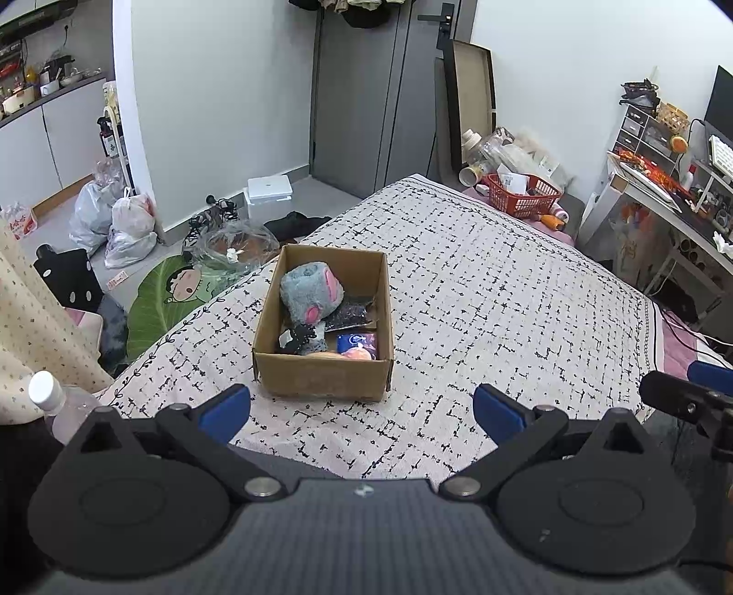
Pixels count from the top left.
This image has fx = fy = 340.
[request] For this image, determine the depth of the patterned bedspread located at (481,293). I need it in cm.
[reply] I'd estimate 57.6 centimetres.
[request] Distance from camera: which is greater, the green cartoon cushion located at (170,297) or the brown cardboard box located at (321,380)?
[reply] The green cartoon cushion, it's more distant.
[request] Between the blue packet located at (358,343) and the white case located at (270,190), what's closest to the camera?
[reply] The blue packet.
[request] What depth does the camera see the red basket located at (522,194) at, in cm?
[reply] That's 79.9 centimetres.
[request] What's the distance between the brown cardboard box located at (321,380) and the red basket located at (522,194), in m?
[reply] roughly 0.736 metres
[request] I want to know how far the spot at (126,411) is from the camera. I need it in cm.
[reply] 35.9 centimetres, roughly.
